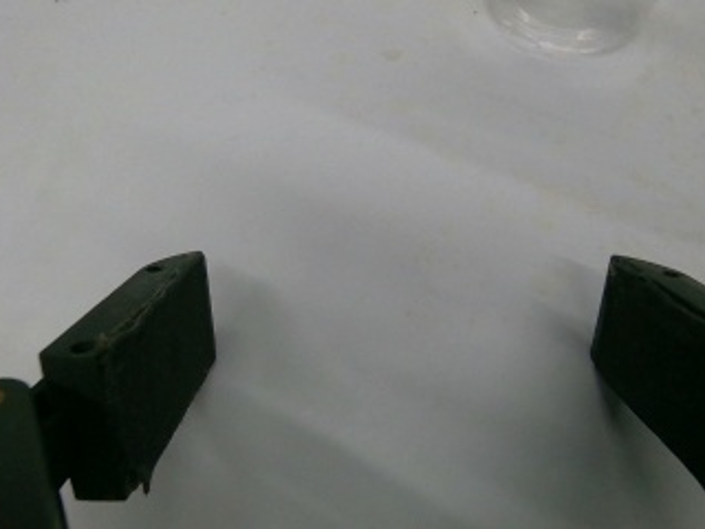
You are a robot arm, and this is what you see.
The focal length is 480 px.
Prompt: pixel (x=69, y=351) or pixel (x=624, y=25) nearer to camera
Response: pixel (x=69, y=351)

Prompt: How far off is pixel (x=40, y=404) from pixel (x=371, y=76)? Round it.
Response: roughly 12 centimetres

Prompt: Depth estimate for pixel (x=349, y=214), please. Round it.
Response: roughly 12 centimetres

